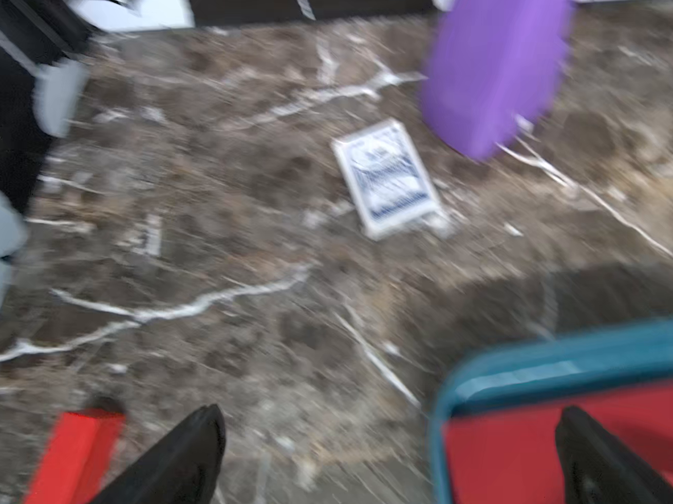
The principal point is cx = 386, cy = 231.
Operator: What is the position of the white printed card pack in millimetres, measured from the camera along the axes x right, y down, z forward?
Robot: 3, -40, 310
